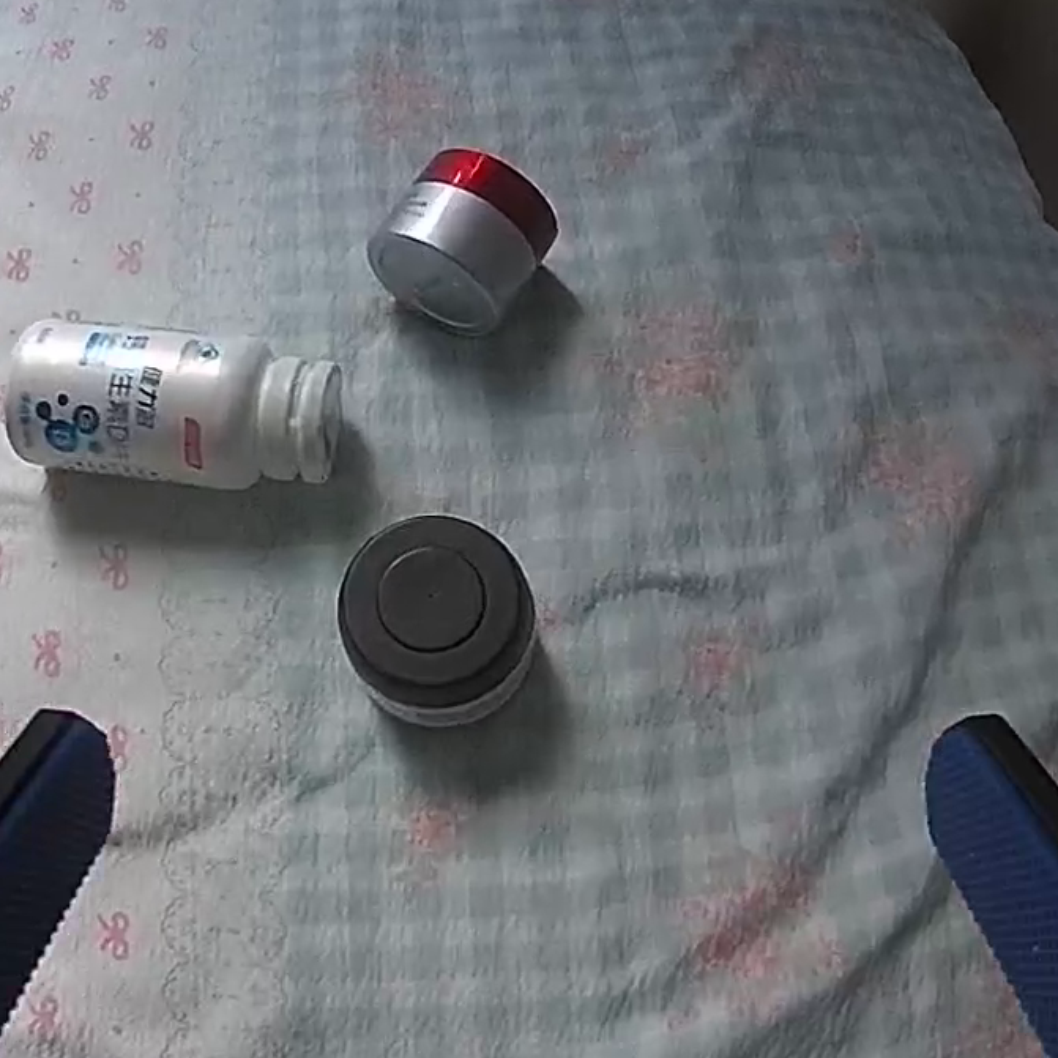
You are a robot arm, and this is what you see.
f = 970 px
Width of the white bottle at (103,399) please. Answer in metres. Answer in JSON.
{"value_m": 0.046}
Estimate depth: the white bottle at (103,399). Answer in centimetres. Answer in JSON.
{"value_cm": 27.7}
